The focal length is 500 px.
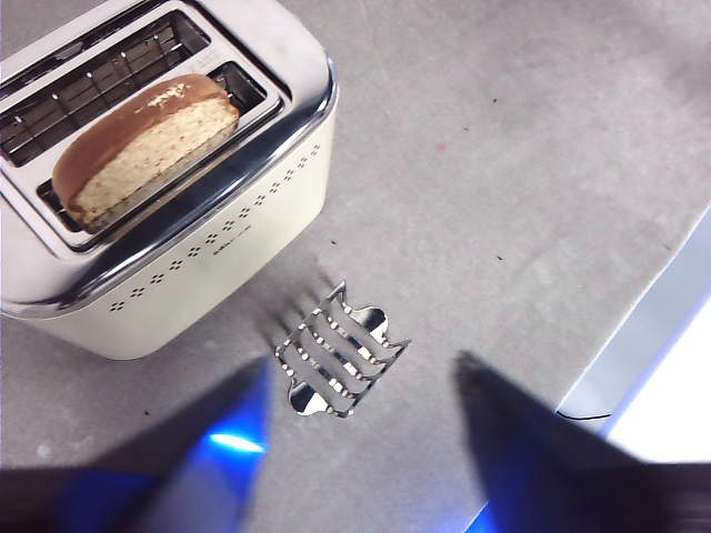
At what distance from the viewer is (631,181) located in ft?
1.797

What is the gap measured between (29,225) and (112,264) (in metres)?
0.051

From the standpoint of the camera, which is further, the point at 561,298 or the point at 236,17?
the point at 561,298

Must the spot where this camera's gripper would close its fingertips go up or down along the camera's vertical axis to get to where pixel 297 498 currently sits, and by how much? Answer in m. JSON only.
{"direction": "down", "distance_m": 0.161}

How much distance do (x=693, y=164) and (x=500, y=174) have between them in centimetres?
22.6

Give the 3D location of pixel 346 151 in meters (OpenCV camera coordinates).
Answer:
(-0.019, -0.120, 0.521)

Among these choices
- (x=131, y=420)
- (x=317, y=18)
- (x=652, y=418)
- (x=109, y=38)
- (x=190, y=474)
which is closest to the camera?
(x=190, y=474)

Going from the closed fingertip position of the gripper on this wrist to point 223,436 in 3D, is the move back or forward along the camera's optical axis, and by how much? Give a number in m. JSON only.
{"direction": "back", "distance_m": 0.044}

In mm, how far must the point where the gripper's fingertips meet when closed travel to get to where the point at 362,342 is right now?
327

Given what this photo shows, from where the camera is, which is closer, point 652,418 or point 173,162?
point 173,162

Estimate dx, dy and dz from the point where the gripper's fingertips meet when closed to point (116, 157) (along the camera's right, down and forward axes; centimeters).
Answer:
(-12.1, -8.1, 11.5)

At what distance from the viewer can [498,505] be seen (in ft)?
0.245

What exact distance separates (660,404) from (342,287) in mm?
317

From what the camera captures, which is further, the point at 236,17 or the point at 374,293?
the point at 374,293

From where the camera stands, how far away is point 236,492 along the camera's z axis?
0.075 meters

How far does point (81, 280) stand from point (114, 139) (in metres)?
0.080

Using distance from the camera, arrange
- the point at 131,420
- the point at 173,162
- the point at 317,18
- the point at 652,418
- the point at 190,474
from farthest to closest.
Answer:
the point at 317,18, the point at 652,418, the point at 131,420, the point at 173,162, the point at 190,474

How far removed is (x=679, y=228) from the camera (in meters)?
0.536

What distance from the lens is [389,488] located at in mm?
424

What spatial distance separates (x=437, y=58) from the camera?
0.574 meters

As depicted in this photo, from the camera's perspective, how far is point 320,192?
0.435 m

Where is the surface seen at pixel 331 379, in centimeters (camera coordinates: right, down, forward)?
(-2.9, 9.9, 44.5)

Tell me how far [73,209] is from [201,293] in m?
0.138

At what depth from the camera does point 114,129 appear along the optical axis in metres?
0.244

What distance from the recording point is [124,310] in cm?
31.4

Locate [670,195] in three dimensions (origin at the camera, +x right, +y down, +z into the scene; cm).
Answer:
(33.1, -7.7, 54.8)

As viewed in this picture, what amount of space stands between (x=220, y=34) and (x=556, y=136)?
37.7 centimetres
